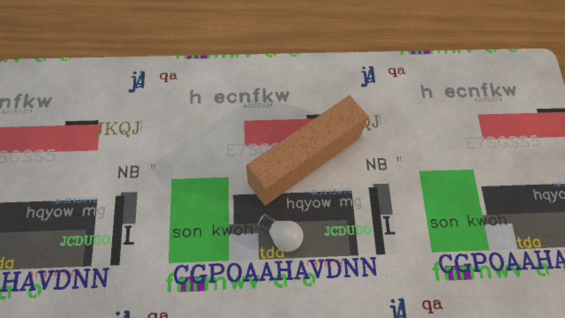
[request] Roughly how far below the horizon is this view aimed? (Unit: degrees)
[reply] 68°
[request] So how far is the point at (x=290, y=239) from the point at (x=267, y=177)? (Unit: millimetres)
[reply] 56 mm
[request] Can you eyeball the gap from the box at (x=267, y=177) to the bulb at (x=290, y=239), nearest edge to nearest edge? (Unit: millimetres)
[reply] 11 mm
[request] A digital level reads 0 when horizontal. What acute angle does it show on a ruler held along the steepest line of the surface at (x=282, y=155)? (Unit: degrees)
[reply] 0°
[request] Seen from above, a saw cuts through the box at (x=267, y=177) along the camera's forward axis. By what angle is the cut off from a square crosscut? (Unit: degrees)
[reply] 37°
